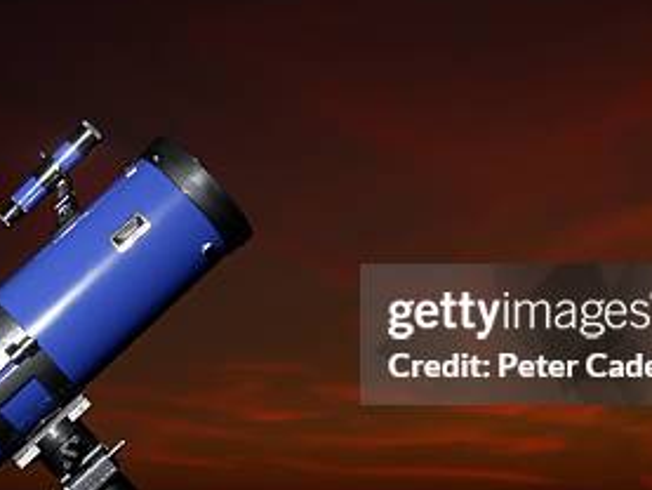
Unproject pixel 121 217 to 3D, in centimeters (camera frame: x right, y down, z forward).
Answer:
(-38, -5, 271)

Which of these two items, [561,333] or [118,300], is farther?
[561,333]

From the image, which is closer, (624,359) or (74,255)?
(74,255)

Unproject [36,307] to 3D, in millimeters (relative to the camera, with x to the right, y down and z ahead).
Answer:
(-527, 114, 2659)

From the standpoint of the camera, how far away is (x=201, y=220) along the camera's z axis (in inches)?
108

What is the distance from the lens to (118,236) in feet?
8.86

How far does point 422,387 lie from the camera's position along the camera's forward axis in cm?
645

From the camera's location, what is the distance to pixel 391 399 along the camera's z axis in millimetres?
6514

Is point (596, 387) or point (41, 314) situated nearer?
point (41, 314)

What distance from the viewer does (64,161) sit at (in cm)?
278

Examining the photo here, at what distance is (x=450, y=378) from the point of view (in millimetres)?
6414

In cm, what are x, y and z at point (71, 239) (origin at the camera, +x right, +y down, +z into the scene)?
(-47, -1, 271)

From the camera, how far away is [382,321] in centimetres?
636

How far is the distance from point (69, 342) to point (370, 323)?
376 centimetres

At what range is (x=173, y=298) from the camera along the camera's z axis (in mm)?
2790

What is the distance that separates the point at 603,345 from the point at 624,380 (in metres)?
0.21

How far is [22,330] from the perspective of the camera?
8.71 feet

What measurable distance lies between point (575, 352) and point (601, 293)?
288mm

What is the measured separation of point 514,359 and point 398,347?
0.50m

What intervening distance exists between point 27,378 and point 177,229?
38 cm

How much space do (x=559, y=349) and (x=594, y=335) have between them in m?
0.17
